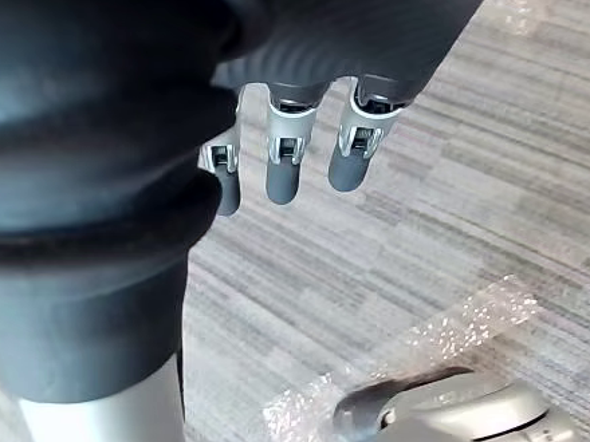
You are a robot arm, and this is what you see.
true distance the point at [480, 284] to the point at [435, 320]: 6.7cm
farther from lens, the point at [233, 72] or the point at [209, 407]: The point at [209, 407]
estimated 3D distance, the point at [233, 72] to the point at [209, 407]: 56.3cm
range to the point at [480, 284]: 51.1cm
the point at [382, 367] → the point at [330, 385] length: 6.9cm
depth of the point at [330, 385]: 52.3cm
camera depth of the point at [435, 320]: 51.2cm
